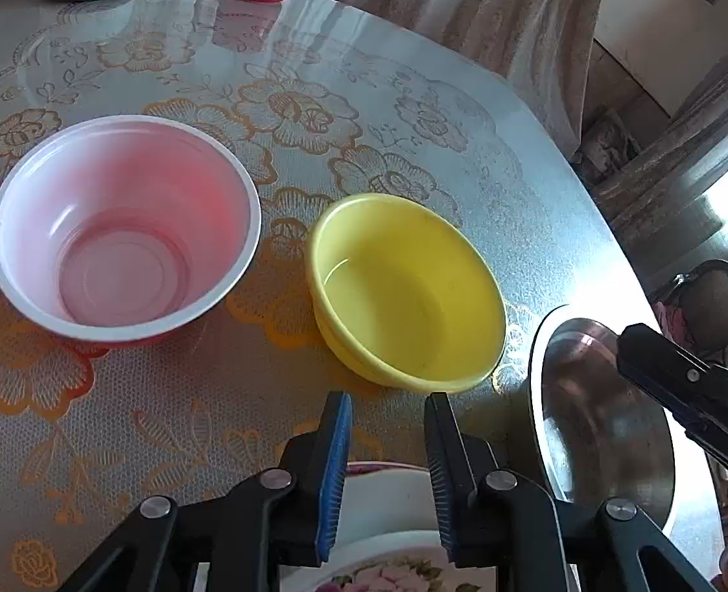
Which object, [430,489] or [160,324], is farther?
[430,489]

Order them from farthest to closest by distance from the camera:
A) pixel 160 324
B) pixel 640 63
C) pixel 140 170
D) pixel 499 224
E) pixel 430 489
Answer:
pixel 640 63 > pixel 499 224 > pixel 140 170 > pixel 430 489 > pixel 160 324

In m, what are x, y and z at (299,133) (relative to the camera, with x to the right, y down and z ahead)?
(-0.051, -0.124, 0.285)

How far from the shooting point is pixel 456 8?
129.0 cm

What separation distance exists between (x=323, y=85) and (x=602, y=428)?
387mm

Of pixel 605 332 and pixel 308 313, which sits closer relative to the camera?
pixel 308 313

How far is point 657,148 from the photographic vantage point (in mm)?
1712

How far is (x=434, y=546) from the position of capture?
0.128 metres

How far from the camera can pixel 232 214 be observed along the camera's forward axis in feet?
0.521

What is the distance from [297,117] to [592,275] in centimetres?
34.7

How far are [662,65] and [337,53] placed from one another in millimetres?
2659

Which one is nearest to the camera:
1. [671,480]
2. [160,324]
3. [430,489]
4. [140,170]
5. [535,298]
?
[160,324]

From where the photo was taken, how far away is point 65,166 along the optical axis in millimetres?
130

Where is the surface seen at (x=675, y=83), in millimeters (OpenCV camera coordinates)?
(2077, -1451, 1782)

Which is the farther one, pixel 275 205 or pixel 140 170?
pixel 275 205

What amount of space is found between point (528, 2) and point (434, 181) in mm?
1489

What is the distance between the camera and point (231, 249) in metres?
0.152

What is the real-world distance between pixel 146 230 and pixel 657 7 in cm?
272.5

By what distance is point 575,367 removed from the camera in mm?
259

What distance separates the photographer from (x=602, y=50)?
5.665ft

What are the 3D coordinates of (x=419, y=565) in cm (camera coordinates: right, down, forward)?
(2.1, 10.8, 13.3)

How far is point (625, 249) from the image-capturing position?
2005 millimetres
